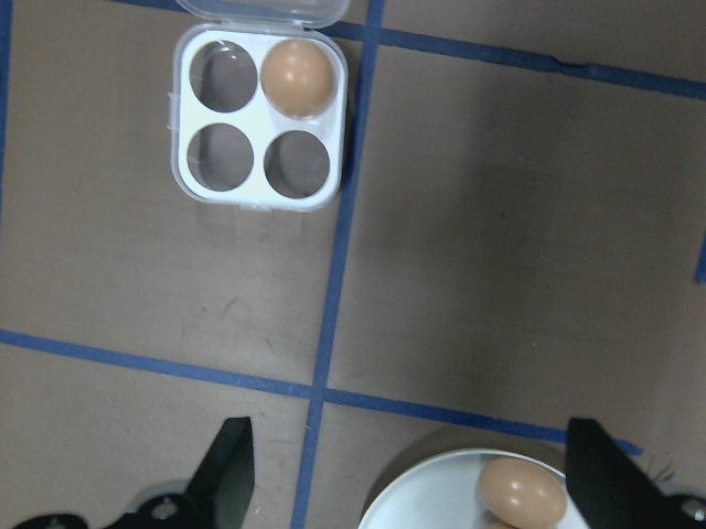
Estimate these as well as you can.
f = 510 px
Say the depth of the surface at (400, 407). 14.0 inches
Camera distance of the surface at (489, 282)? 13.4 inches
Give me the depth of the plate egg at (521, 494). 12.8 inches
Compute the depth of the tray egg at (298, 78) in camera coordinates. 10.8 inches
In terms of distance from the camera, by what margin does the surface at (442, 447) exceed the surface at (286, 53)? 3.2 inches
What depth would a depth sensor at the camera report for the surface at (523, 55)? 12.6 inches
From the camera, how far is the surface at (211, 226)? 13.5 inches
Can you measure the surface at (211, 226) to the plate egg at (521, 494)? 10.5 inches
